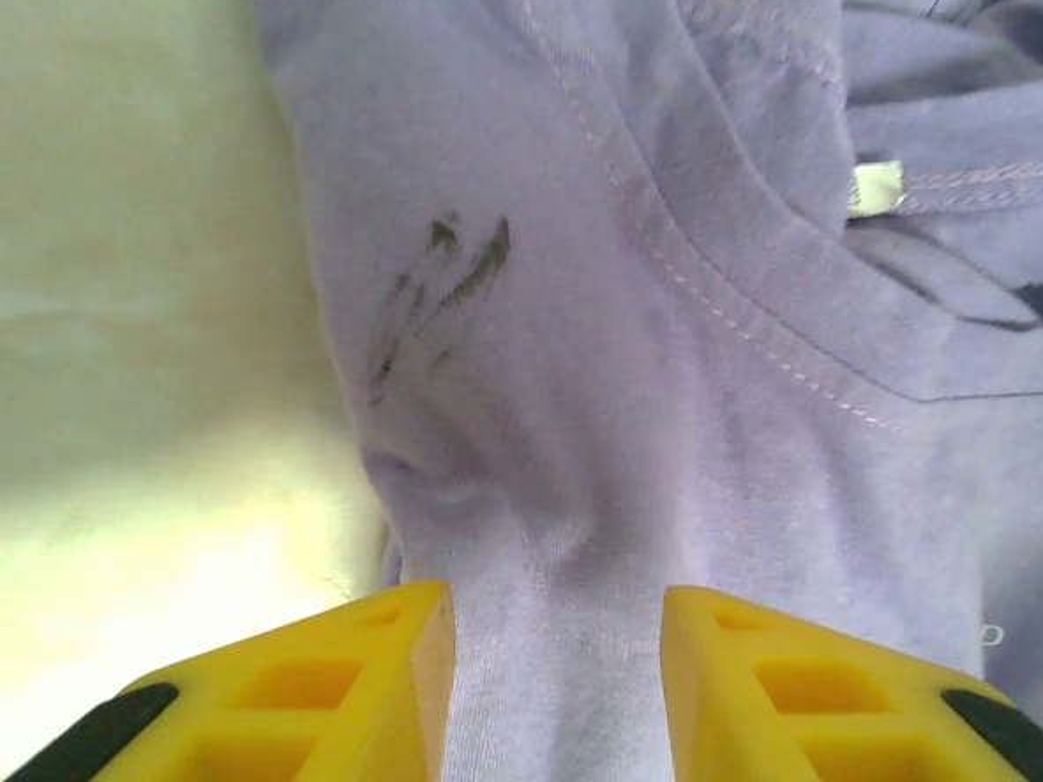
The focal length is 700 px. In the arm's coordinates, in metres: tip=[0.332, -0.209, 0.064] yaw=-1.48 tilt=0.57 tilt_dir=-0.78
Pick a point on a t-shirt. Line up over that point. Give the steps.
T-shirt: pixel (719, 242)
Spot straight below the gripper: (493, 555)
Gap right in the picture ~ 0.051 m
Gap up in the picture ~ 0.054 m
Picture right, in the arm's axes = (cos(yaw), sin(yaw)) = (cos(-1.48), sin(-1.48)) = (0.091, -0.996)
Picture up, in the arm's axes = (-sin(yaw), cos(yaw)) = (0.996, 0.091)
Move = gap right * picture right + gap up * picture up = 0.051 * (0.091, -0.996) + 0.054 * (0.996, 0.091) = (0.058, -0.046) m
New position = tip + move = (0.332, -0.209) + (0.058, -0.046) = (0.390, -0.255) m
Length of the move = sqrt(0.058**2 + (-0.046)**2) = 0.074 m
Lined up to begin with (within 0.02 m)? 0.074 >= 0.02, so no
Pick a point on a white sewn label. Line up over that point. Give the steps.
White sewn label: pixel (879, 189)
Spot straight below the gripper: (493, 555)
Gap right in the picture ~ 0.094 m
Gap up in the picture ~ 0.067 m
Picture right, in the arm's axes = (cos(yaw), sin(yaw)) = (cos(-1.48), sin(-1.48)) = (0.091, -0.996)
Picture up, in the arm's axes = (-sin(yaw), cos(yaw)) = (0.996, 0.091)
Move = gap right * picture right + gap up * picture up = 0.094 * (0.091, -0.996) + 0.067 * (0.996, 0.091) = (0.075, -0.088) m
New position = tip + move = (0.332, -0.209) + (0.075, -0.088) = (0.407, -0.297) m
Length of the move = sqrt(0.075**2 + (-0.088)**2) = 0.116 m
Lined up to begin with (within 0.02 m)? 0.116 >= 0.02, so no
